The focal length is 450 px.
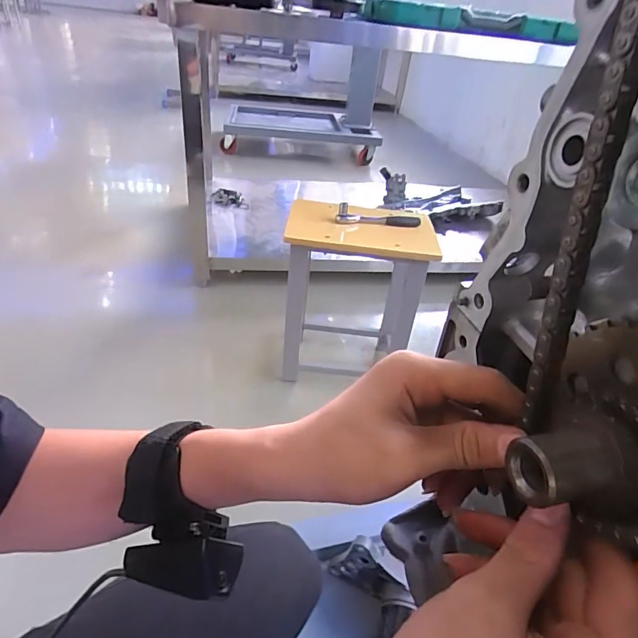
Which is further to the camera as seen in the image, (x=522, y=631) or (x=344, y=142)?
(x=344, y=142)

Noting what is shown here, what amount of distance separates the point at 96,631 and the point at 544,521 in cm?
39.8

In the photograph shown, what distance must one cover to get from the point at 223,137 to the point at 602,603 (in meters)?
2.70

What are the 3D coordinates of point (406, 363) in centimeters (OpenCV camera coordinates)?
(4.3, 2.2, 22.7)

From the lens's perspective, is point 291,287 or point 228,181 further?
point 228,181

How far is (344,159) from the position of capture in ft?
9.07

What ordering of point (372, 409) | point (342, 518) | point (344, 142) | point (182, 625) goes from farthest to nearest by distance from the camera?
point (344, 142)
point (342, 518)
point (182, 625)
point (372, 409)

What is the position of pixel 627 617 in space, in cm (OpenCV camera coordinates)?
(10.4, 10.0, 15.3)

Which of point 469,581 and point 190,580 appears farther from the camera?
point 190,580

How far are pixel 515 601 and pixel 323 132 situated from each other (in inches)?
104.75

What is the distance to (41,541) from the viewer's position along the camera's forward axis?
294 mm

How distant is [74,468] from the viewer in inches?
10.78

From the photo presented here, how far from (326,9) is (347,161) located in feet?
5.08

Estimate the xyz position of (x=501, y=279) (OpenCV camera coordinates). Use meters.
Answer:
(0.097, -0.021, 0.240)

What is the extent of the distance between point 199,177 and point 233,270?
0.92m

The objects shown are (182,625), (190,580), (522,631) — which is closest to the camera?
(522,631)

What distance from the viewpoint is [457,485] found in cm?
24.0

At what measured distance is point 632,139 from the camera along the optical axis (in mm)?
164

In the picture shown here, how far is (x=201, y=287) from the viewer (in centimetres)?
154.1

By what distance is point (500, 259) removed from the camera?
0.23 meters

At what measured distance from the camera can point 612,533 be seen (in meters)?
0.17

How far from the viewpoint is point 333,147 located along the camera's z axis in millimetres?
2740

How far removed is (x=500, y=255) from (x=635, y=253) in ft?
0.22
